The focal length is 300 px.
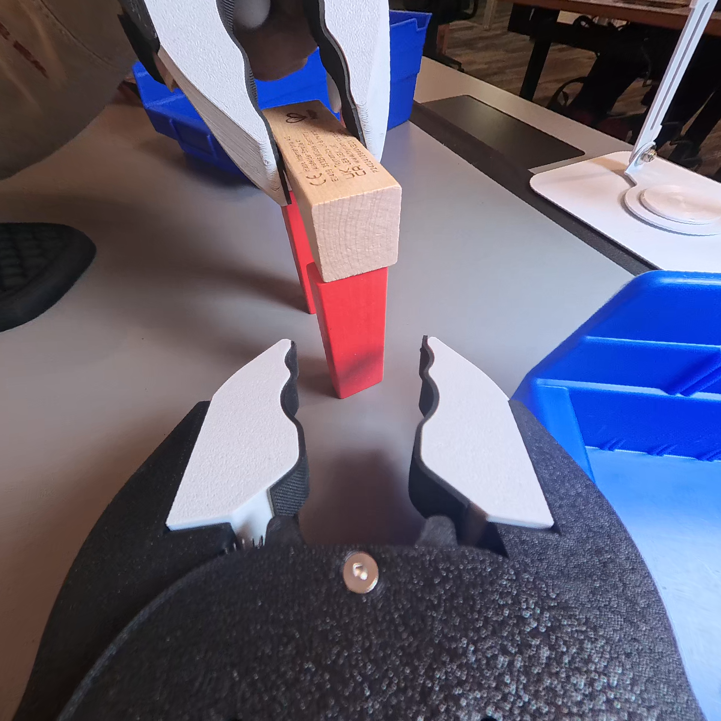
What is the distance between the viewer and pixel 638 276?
3.67 inches

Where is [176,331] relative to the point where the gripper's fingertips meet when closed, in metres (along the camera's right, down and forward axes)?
(-0.135, -0.013, 0.078)

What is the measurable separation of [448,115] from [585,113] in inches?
75.08

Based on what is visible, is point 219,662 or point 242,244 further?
point 242,244

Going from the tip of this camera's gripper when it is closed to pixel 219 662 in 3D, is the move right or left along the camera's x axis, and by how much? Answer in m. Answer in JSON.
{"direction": "left", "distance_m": 0.019}

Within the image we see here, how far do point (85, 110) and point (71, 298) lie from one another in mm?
141

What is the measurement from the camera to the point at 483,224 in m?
0.286

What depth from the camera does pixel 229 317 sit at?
22.9 centimetres

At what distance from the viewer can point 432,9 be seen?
2.430 metres

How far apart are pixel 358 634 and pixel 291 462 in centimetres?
3.7

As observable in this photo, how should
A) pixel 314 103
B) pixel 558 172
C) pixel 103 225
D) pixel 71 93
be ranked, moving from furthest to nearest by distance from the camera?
pixel 558 172, pixel 103 225, pixel 71 93, pixel 314 103

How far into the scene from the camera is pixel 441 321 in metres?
0.219

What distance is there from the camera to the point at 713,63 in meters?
1.135

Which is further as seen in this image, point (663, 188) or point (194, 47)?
point (663, 188)

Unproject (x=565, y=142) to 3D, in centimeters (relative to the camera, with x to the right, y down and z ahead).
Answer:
(25.9, -27.5, 38.2)

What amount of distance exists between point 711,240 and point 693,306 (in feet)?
0.862

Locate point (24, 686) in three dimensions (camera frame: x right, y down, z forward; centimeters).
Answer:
(-13.1, 12.7, 11.8)

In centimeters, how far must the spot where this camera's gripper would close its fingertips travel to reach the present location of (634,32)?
190.9

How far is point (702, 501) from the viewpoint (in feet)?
0.475

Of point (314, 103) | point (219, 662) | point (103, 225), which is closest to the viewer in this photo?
point (219, 662)

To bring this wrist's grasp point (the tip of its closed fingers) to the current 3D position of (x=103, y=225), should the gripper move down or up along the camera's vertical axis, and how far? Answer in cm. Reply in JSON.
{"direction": "up", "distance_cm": 12.9}

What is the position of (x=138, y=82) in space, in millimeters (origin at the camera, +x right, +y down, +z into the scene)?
(-255, -319, 347)

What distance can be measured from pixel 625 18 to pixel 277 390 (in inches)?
73.81

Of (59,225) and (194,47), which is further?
(59,225)

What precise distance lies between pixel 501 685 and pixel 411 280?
0.233 meters

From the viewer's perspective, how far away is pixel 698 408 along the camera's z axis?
0.414ft

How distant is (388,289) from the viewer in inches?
9.40
